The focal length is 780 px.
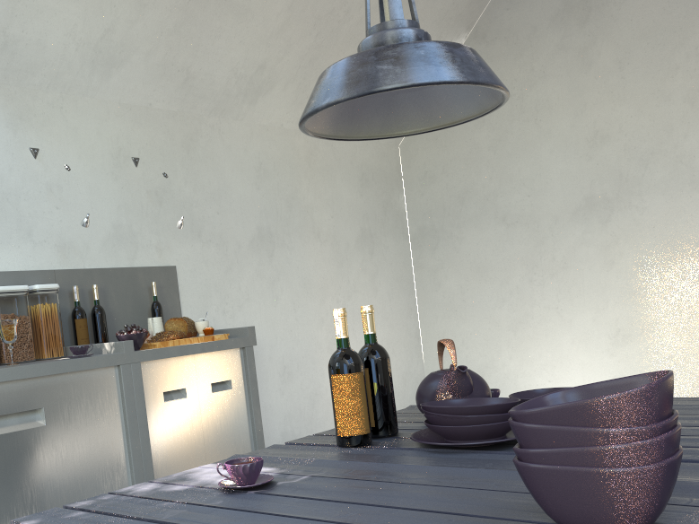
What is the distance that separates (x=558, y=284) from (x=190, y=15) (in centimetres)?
300

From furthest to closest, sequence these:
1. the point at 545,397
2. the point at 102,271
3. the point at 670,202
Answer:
the point at 670,202
the point at 102,271
the point at 545,397

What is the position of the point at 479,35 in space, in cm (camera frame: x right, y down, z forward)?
(93, -160, 587)

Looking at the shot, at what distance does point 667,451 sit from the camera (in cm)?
104

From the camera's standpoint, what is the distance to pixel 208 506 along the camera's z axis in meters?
1.44

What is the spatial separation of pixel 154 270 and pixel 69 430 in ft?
4.27

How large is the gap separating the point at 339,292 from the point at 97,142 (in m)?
2.06

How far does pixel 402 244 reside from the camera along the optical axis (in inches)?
243

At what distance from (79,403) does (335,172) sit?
2937 mm

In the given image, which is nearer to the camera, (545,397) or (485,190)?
(545,397)

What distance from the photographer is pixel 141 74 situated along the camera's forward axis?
4.17 metres

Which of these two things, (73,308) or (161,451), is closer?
(161,451)

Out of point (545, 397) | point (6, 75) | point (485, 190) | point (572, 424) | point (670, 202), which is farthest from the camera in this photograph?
point (485, 190)

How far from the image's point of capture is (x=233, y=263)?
4698 mm

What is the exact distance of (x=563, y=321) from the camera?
5511mm

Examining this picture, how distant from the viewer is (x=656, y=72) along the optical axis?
5.15 meters

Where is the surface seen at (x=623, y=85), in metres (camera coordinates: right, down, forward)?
(1.73, -1.10, 5.27)

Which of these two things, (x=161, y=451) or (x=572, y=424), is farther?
(x=161, y=451)

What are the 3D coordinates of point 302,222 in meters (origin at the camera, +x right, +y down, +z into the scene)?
(-0.31, -0.26, 5.26)

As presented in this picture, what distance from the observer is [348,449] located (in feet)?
6.20

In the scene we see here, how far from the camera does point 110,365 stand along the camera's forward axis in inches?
128

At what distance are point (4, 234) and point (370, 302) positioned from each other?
283cm

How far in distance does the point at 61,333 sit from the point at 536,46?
3774 millimetres
